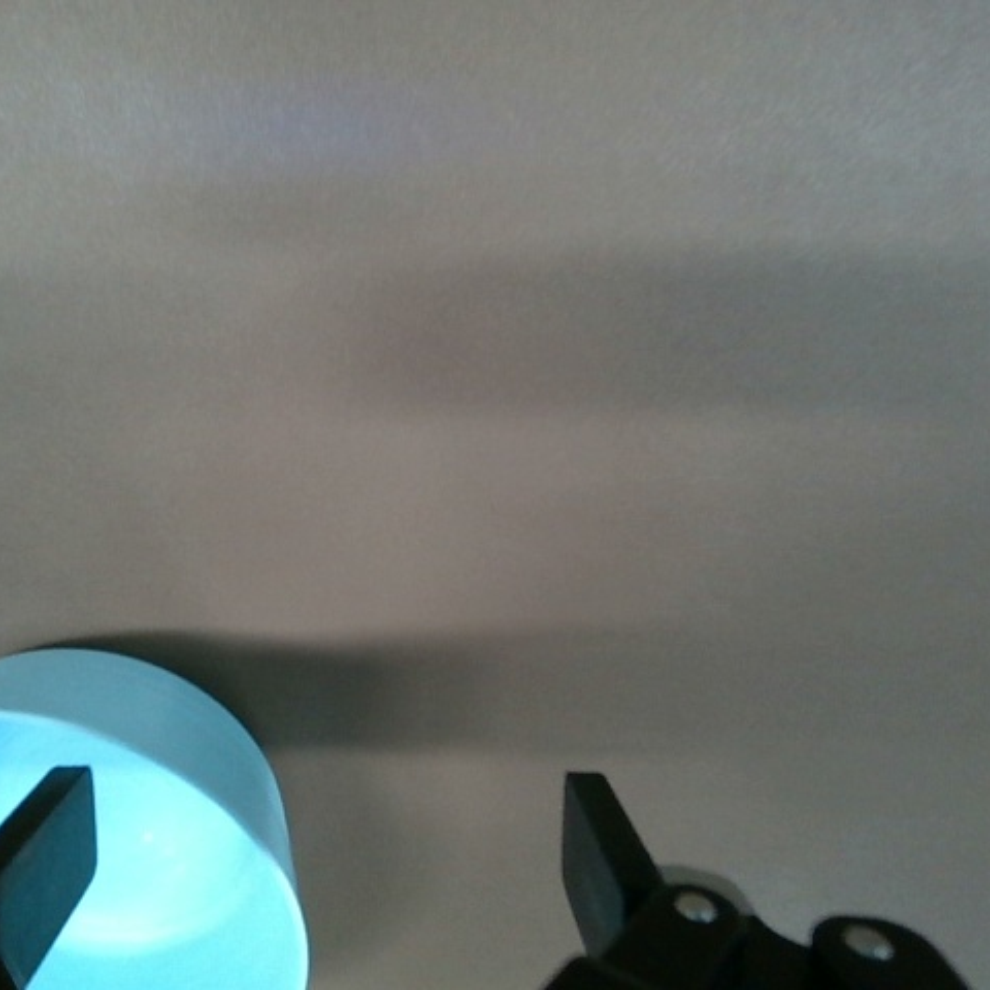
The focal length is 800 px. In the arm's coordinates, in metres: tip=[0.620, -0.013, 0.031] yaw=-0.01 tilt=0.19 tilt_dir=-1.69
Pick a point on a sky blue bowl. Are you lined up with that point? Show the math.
Sky blue bowl: pixel (188, 906)
Going straight down, the gripper lands at: (346, 699)
Gap right in the image ≈ -0.045 m
Gap up in the image ≈ -0.063 m
Image right, in the arm's axes = (cos(yaw), sin(yaw)) = (cos(-0.01), sin(-0.01)) = (1.000, -0.010)
Image up, in the arm's axes = (-sin(yaw), cos(yaw)) = (0.010, 1.000)
Move = gap right * image right + gap up * image up = -0.045 * (1.000, -0.010) + (-0.063) * (0.010, 1.000) = (-0.046, -0.063) m
Goal = tip + move = (0.620, -0.013) + (-0.046, -0.063) = (0.574, -0.076) m
Length of the move = sqrt((-0.046)^2 + (-0.063)^2) = 0.078 m
Lined up (within 0.02 m)? 0.078 >= 0.02, so no
